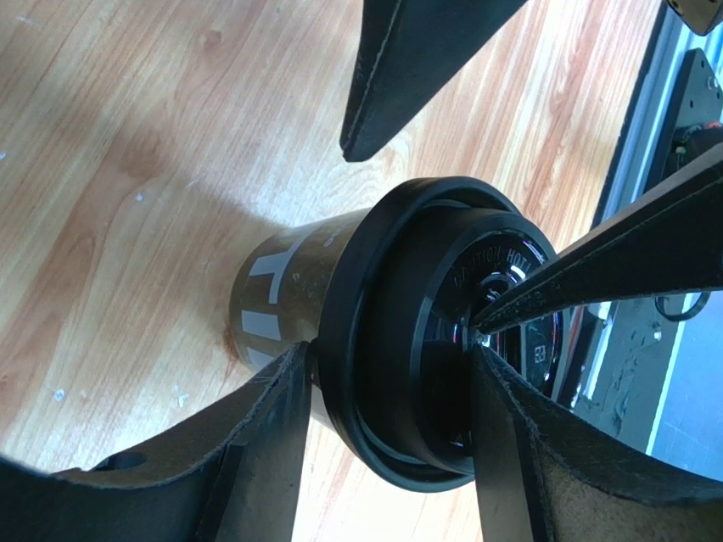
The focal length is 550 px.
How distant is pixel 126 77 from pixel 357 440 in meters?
0.142

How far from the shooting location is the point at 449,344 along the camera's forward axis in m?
0.134

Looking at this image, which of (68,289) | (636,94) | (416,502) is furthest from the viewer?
(636,94)

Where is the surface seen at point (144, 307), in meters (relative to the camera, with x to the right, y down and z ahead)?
(-0.075, 0.013, 0.195)

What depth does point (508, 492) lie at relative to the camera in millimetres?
87

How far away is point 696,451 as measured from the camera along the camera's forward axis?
48.3cm

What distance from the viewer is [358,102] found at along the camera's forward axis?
0.132 meters

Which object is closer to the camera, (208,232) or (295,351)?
(295,351)

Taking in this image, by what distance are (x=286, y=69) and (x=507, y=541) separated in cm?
19.3

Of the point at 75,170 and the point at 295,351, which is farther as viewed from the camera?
the point at 75,170

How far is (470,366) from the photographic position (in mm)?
136

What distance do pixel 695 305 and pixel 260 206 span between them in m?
0.390

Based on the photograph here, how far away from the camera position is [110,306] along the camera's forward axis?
18.8cm

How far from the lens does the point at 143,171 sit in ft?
0.634

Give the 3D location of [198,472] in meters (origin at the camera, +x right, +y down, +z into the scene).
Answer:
(-0.019, 0.024, 0.066)

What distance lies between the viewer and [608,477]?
62 mm

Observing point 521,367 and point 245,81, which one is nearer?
point 521,367

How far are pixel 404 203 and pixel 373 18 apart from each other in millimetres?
43

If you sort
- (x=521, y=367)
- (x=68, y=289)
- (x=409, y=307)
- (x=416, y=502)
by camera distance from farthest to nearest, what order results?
1. (x=416, y=502)
2. (x=68, y=289)
3. (x=521, y=367)
4. (x=409, y=307)

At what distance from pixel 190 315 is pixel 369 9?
0.131 m

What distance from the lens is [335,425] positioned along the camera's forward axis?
5.36 inches

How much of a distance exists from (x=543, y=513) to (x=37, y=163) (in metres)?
0.175

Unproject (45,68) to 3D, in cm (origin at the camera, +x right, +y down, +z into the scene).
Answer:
(-9.6, -6.2, 17.5)
